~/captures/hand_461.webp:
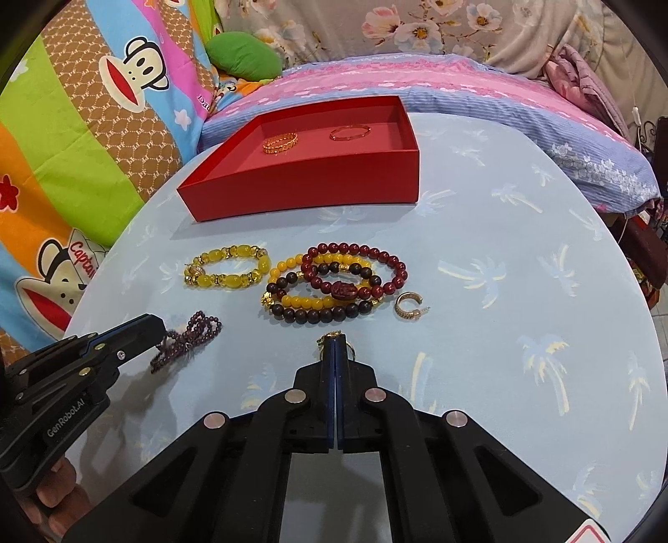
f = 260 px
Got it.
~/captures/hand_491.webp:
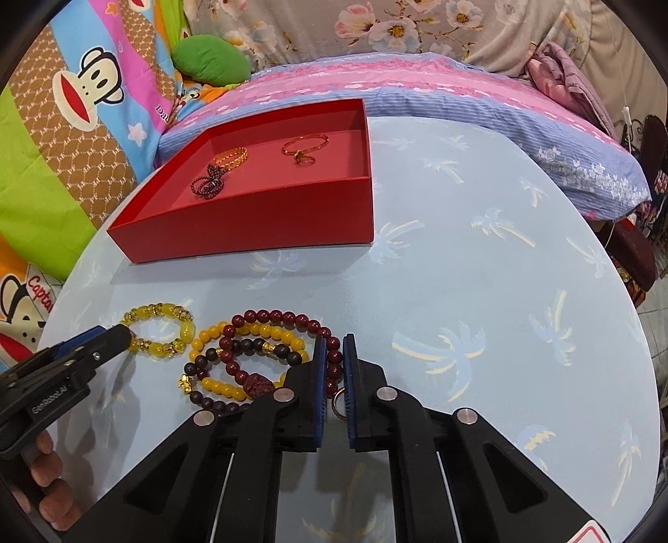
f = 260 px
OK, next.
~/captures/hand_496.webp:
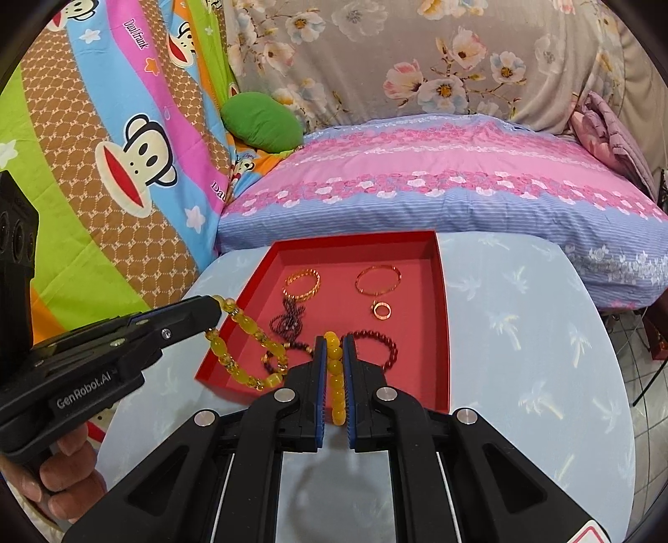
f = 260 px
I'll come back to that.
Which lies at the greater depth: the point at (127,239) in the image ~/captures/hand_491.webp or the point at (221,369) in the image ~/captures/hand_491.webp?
The point at (127,239) in the image ~/captures/hand_491.webp lies farther out.
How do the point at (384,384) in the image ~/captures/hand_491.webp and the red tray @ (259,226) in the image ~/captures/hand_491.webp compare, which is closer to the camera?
The point at (384,384) in the image ~/captures/hand_491.webp is closer.
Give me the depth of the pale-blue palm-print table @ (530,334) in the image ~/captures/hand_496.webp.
I'd say 219 mm.
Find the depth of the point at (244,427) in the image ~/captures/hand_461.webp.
I'd say 67 mm.
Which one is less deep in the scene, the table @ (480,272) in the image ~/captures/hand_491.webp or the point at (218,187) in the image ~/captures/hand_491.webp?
The table @ (480,272) in the image ~/captures/hand_491.webp, it seems.
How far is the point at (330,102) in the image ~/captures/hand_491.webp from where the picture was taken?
I'd say 284 mm.
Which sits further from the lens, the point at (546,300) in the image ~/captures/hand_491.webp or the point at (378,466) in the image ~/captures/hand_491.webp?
The point at (546,300) in the image ~/captures/hand_491.webp.
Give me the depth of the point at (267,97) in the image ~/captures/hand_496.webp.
About 824 mm.
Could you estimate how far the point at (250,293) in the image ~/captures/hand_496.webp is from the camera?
Looks like 327 mm.
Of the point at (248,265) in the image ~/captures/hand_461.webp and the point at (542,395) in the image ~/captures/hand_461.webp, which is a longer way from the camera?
the point at (248,265) in the image ~/captures/hand_461.webp
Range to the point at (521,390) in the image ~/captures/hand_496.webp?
It's 182 mm away.
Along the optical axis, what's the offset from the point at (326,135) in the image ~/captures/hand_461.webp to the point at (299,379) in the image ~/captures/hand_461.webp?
About -261 mm.
